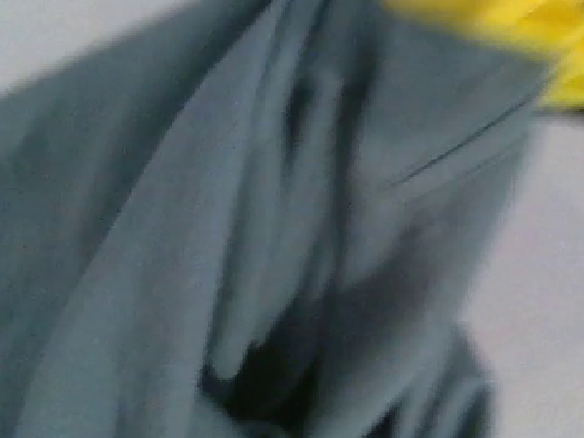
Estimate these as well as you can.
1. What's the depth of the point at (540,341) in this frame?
I'd estimate 45.0 cm.
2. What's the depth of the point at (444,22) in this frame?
I'd estimate 11.4 cm.
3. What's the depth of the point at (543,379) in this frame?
I'd estimate 43.1 cm.
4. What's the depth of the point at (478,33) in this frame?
I'd estimate 11.5 cm.
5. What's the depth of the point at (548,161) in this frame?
I'd estimate 57.6 cm.
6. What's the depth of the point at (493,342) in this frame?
I'd estimate 43.6 cm.
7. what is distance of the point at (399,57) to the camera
Approximately 12.8 cm.
